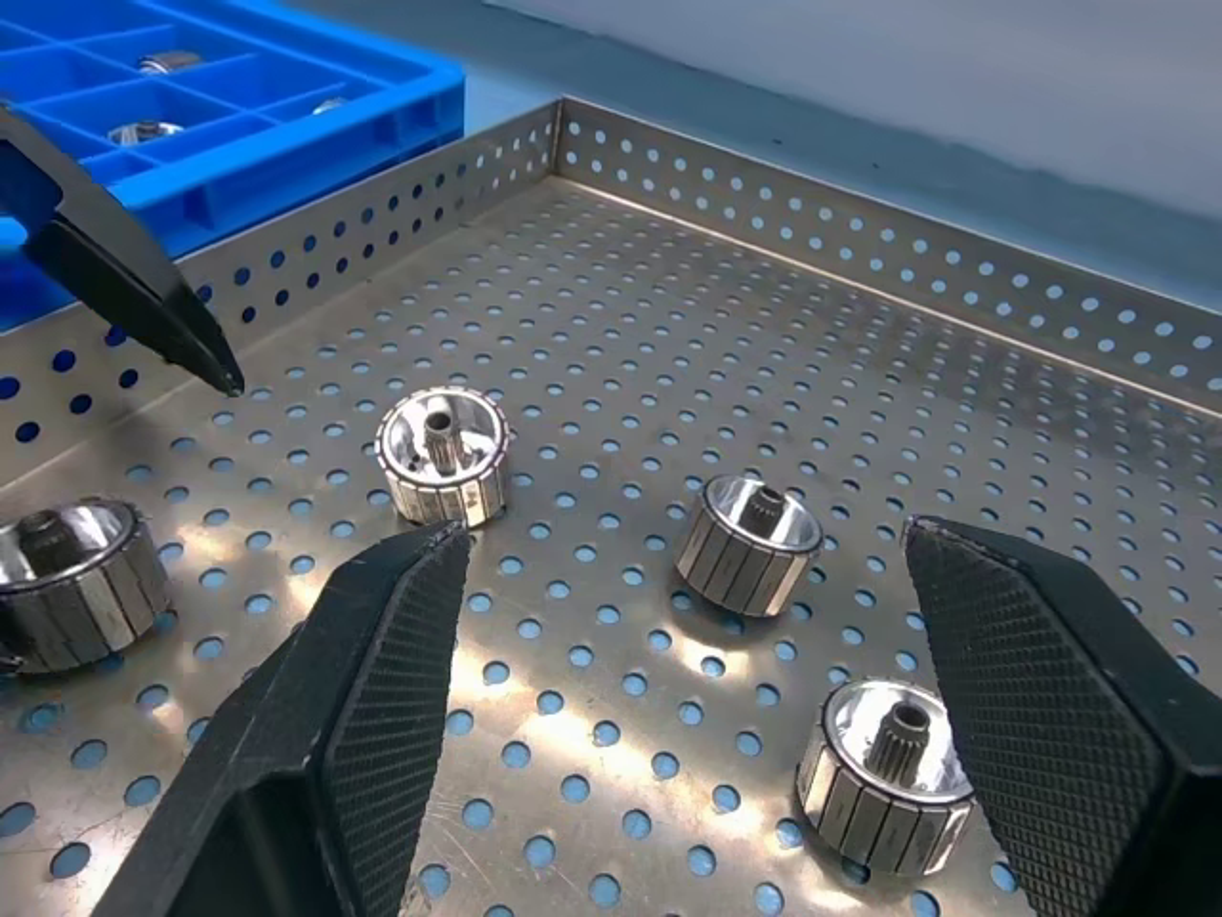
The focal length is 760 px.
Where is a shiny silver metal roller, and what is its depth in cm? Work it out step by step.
Position in the image: (83, 577)
Edge pixels: (84, 499), (84, 663)
Apparent span = 663 - 499 = 164 px
Real span: about 3.9 cm
Depth = focal length * real span / apparent span = 760 * 3.9 / 164 = 18.1 cm
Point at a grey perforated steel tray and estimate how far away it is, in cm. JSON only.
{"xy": [676, 310], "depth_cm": 34.8}
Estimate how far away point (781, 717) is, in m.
0.198
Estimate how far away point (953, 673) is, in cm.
9.1
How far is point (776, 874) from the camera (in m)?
0.168
